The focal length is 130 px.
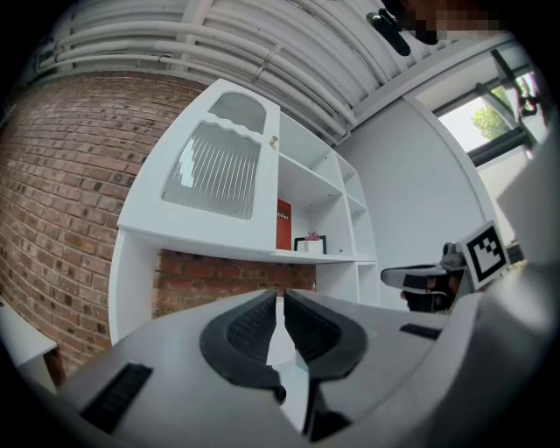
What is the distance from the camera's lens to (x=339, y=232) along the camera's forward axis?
1.895ft

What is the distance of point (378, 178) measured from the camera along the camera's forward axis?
1.002 meters

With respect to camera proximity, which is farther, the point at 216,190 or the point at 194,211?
the point at 216,190

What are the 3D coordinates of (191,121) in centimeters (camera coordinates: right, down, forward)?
(-22.0, -25.8, 24.7)

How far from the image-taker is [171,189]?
20.3 cm

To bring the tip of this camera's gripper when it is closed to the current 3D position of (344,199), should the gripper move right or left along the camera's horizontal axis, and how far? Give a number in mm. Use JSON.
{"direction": "right", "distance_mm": 305}

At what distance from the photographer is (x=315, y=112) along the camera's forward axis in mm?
974

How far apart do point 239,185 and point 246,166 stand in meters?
0.063

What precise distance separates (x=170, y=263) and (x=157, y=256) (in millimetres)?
53

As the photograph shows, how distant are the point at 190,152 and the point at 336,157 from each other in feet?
2.470

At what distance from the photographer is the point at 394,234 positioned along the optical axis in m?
0.822

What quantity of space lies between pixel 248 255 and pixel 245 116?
443mm

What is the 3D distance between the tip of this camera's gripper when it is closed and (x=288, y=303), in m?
0.017

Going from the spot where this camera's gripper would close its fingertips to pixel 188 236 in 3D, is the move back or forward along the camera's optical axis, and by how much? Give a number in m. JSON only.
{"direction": "forward", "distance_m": 0.086}

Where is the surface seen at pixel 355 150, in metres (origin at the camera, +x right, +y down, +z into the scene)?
(0.856, -0.810, 1.248)

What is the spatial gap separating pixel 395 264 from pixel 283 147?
3.680 ft

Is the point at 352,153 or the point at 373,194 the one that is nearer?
the point at 373,194

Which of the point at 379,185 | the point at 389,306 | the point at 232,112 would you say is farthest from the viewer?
the point at 379,185

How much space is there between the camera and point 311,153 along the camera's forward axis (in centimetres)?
74.6

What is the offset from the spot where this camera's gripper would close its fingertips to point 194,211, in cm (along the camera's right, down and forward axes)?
(-15.8, -7.5, 10.3)

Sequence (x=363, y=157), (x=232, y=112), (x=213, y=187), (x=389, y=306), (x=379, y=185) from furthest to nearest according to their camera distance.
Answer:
(x=363, y=157)
(x=379, y=185)
(x=389, y=306)
(x=232, y=112)
(x=213, y=187)

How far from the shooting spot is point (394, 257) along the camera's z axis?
786 mm

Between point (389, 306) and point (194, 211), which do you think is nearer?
point (194, 211)

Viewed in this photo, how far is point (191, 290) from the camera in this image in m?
0.408

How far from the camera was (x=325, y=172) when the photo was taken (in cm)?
72.9

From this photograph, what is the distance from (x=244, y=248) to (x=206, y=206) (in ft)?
0.359

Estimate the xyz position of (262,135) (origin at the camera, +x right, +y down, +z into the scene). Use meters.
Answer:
(-0.050, -0.277, 0.369)
